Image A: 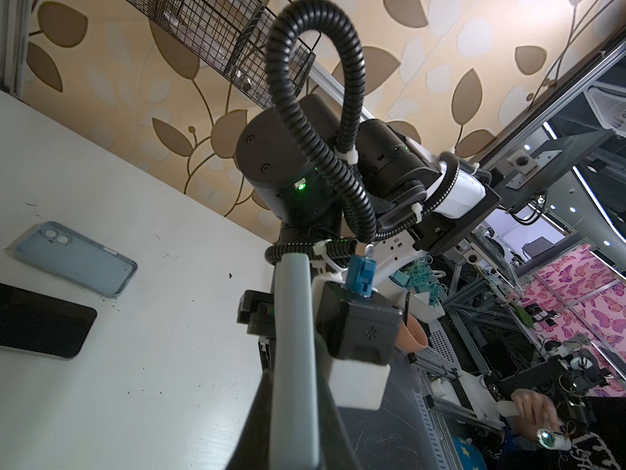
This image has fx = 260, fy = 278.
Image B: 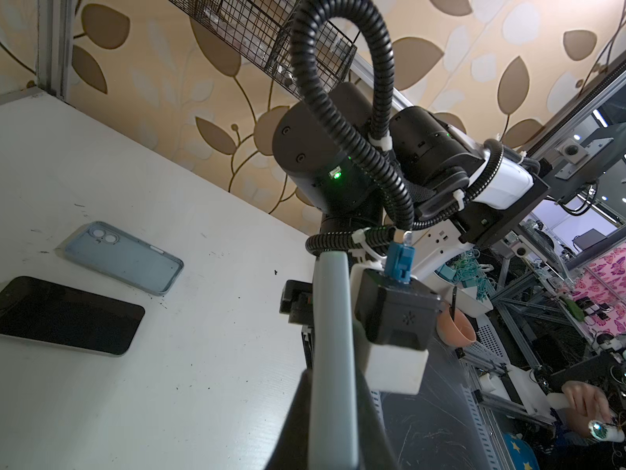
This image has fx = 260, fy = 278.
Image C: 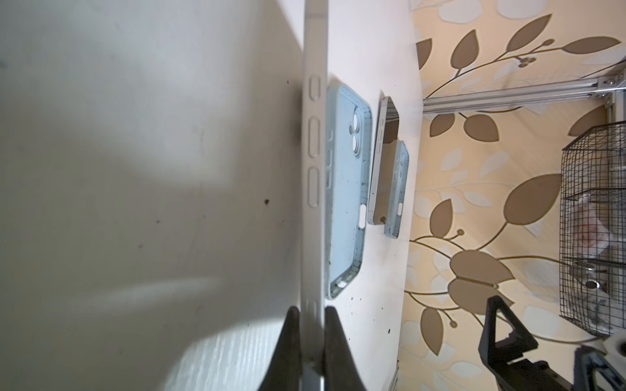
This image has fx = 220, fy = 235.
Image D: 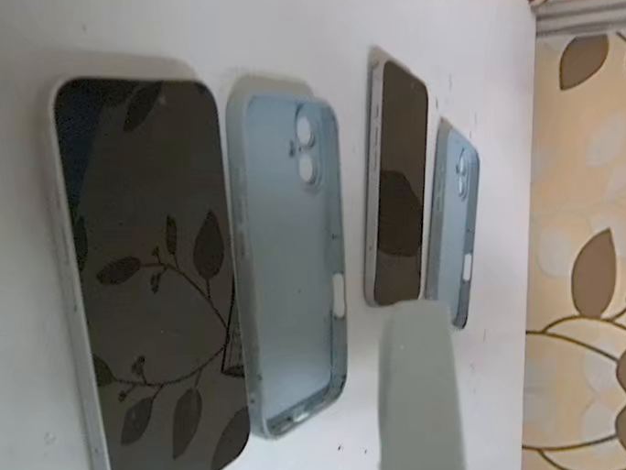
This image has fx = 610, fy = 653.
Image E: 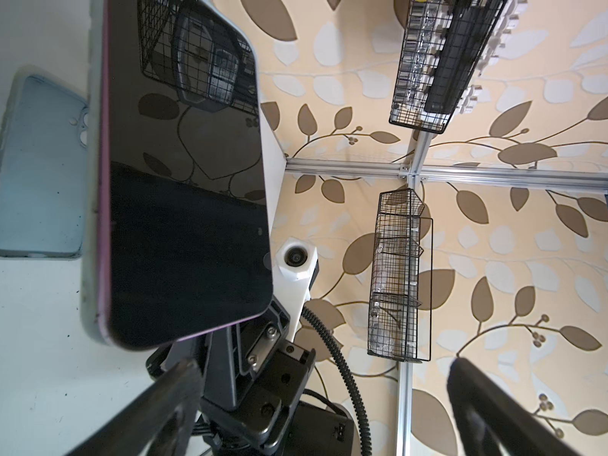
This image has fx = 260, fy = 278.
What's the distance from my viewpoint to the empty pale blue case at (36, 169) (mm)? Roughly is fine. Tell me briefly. Approximately 248 millimetres.
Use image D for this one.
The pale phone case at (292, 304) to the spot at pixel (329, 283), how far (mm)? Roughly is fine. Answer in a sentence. It comes to 36 millimetres.
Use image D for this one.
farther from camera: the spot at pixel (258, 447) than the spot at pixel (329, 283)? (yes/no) no
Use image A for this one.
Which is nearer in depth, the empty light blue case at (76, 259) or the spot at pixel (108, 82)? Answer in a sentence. It's the empty light blue case at (76, 259).
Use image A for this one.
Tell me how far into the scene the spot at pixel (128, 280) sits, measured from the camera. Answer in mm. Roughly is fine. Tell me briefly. Close to 424 millimetres.
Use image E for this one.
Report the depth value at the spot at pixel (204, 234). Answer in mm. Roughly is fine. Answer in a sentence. The camera is 109 millimetres from the spot at pixel (204, 234).
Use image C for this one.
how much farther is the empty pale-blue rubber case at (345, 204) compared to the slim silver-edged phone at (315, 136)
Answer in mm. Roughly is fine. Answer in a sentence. The empty pale-blue rubber case at (345, 204) is 118 millimetres farther back.
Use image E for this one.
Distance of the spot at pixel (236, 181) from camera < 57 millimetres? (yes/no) no
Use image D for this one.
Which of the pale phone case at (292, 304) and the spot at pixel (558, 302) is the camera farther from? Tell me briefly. the spot at pixel (558, 302)
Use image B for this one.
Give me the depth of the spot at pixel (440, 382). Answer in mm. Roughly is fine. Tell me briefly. 676 millimetres.
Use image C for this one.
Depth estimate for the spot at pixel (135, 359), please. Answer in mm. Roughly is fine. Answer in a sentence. I'd say 66 millimetres.
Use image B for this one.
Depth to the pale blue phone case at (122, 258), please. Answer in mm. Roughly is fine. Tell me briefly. Estimated at 447 millimetres.
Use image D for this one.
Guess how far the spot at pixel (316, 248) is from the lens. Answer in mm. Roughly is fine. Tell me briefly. Around 326 millimetres.
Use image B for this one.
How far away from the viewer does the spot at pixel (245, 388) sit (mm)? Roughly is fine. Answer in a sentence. The spot at pixel (245, 388) sits about 422 millimetres away.
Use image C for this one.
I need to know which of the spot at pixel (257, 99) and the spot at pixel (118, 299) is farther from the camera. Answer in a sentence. The more distant is the spot at pixel (257, 99).
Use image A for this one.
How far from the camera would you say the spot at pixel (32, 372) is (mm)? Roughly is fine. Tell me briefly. 287 millimetres or so.
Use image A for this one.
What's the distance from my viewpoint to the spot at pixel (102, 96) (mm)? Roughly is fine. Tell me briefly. 571 millimetres, roughly.
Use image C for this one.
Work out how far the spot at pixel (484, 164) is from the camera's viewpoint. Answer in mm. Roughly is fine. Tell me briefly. Somewhere near 618 millimetres.
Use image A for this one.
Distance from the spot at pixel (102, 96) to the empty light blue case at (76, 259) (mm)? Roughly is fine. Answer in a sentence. I get 399 millimetres.
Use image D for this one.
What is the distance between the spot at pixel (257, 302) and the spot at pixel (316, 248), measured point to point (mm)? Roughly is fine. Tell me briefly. Best guess: 53 millimetres.
